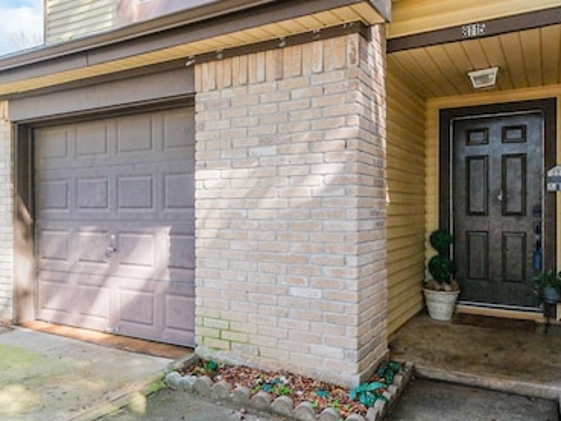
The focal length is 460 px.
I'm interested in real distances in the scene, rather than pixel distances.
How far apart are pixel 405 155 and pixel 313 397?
2.54 meters

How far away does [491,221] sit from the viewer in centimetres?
501

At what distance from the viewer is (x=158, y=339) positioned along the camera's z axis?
4.39 metres

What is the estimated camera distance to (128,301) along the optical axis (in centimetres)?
458

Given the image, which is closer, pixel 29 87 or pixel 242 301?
pixel 242 301

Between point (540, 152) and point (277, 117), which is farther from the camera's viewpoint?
point (540, 152)

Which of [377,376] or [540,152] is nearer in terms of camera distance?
[377,376]

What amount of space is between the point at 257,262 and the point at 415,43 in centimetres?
209

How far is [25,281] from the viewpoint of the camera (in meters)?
5.15

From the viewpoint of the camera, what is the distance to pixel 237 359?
11.8 feet

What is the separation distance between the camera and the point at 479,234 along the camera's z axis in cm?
508

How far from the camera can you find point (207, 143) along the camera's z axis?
371cm

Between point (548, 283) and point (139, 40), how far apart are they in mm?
4444

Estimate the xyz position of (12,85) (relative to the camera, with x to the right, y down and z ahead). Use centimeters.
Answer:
(-277, -129, 473)

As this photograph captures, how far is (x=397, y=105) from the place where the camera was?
14.1 ft

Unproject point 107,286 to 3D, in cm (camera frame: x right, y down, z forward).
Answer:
(-179, 78, 472)

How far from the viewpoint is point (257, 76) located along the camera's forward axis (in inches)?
137

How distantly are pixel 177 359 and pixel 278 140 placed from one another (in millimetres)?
2070

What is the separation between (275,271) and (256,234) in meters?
0.32

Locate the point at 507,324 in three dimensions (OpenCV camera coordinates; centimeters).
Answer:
(228, 114, 456)

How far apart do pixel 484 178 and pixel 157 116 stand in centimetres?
355
